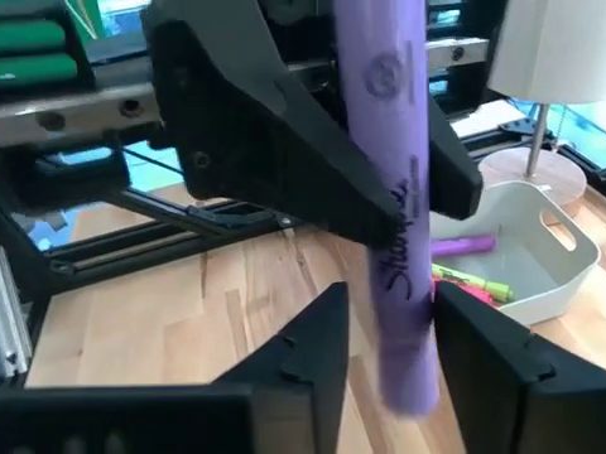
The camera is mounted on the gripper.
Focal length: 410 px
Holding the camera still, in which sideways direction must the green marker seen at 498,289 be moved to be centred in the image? left
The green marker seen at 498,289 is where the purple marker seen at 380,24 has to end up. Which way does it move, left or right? right
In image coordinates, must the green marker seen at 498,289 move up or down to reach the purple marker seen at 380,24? up
